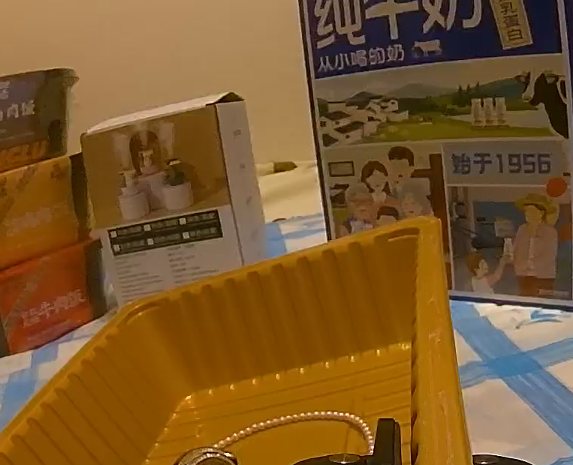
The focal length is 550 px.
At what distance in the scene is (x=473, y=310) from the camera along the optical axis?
401mm

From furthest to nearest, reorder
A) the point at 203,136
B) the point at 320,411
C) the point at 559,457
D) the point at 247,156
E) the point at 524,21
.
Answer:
1. the point at 247,156
2. the point at 203,136
3. the point at 524,21
4. the point at 320,411
5. the point at 559,457

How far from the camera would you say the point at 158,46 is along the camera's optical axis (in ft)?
4.086

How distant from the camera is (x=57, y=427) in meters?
0.233

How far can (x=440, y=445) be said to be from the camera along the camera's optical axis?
10.2cm

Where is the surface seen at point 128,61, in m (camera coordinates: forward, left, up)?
(1.245, 0.383, 0.403)

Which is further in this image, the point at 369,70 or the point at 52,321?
the point at 52,321

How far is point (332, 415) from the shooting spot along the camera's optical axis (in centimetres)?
25.4

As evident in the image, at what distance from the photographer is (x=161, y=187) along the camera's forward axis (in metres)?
0.489

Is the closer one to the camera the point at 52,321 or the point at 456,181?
the point at 456,181

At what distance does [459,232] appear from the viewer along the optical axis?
41.7cm

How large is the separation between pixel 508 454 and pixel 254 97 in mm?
1151

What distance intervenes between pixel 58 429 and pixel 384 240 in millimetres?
188

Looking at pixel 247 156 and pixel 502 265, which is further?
pixel 247 156

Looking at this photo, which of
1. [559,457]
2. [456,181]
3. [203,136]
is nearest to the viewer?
[559,457]

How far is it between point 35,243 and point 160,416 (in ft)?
0.965

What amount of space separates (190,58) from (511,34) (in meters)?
1.018

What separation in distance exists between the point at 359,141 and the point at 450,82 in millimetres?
94

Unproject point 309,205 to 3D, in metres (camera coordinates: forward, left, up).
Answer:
(0.886, -0.035, 0.043)

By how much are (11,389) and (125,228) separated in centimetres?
17.6

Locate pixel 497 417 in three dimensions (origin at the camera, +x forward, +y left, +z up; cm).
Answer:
(26.5, -10.8, -9.6)

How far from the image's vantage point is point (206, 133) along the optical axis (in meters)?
0.475

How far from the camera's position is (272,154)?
4.333 feet
